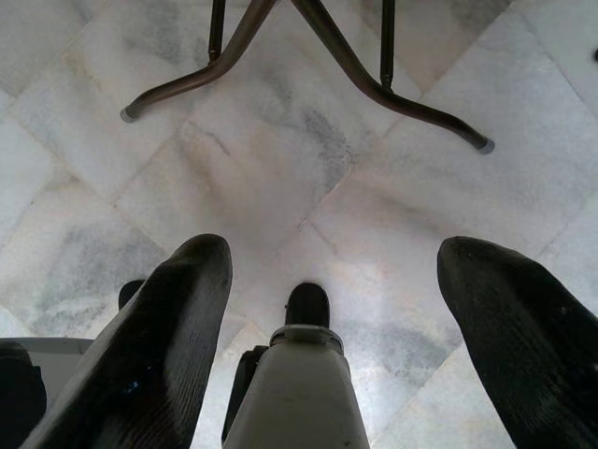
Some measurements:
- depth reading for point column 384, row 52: 52.5 centimeters
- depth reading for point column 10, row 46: 69.8 centimeters
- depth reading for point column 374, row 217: 63.6 centimeters
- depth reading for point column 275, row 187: 64.6 centimeters
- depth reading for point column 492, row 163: 64.2 centimeters
